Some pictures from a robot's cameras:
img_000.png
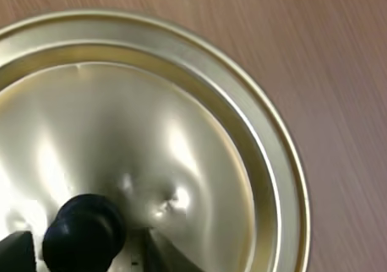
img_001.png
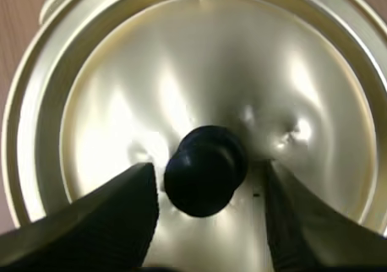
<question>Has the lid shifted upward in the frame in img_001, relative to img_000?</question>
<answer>yes</answer>
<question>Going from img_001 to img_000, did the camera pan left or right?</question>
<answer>right</answer>
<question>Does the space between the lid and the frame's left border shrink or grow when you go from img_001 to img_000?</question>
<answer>shrink</answer>
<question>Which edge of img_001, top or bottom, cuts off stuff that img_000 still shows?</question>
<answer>top</answer>
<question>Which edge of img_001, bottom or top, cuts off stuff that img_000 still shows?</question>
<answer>top</answer>
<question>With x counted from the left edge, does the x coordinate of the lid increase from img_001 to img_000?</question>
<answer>no</answer>
